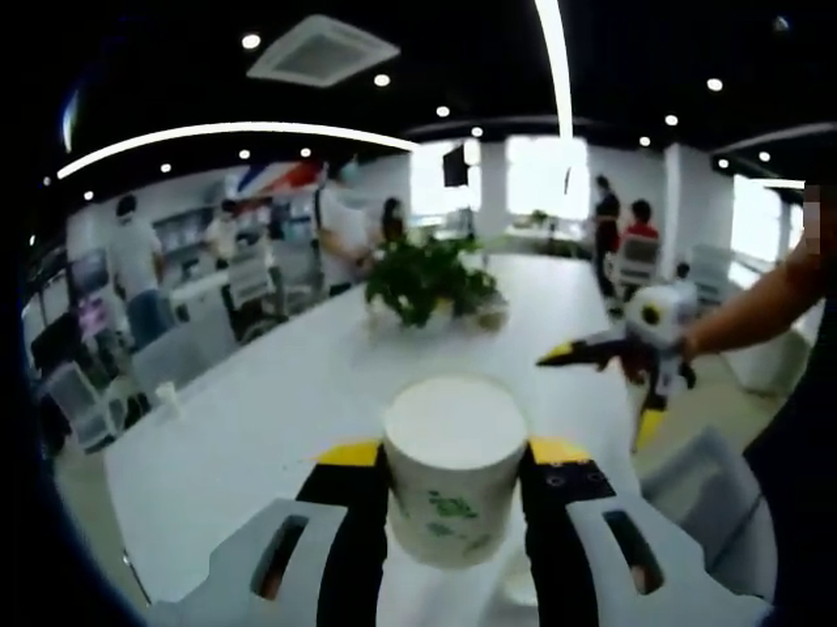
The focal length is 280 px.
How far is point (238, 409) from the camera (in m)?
0.532
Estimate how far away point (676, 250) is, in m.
3.295
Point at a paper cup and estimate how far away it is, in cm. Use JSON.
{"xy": [454, 430], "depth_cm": 8.5}
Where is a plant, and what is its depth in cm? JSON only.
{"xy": [416, 277], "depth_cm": 70.8}
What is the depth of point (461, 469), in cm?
7.2
